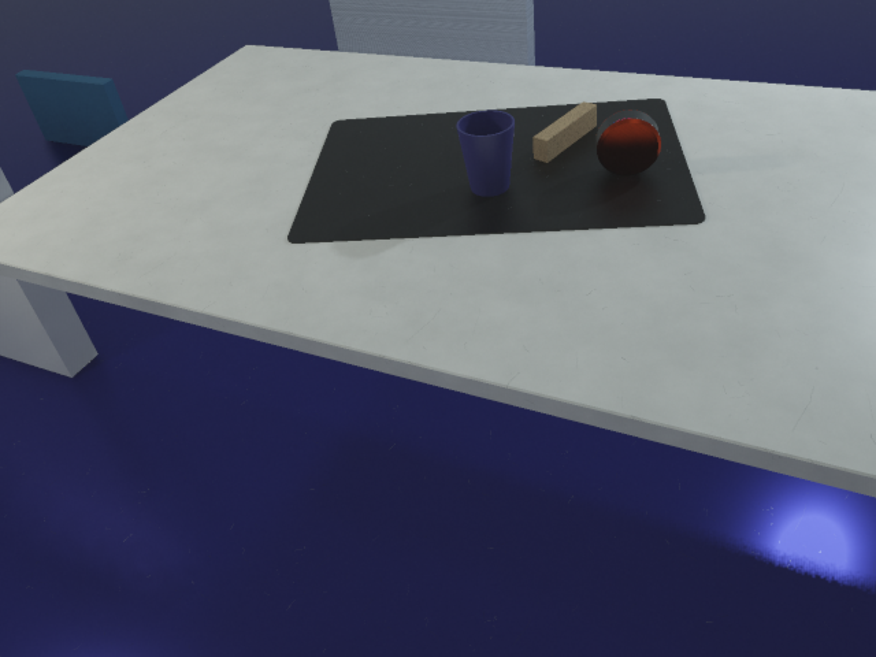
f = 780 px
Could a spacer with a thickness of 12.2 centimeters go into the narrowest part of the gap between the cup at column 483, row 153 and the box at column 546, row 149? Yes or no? No
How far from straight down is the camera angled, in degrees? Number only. 50
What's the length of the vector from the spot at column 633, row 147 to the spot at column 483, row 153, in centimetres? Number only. 20.4
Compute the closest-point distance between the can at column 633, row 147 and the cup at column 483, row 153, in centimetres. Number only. 11.5
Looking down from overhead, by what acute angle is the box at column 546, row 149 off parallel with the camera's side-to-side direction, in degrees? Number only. 50
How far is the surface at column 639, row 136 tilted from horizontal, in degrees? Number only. 90
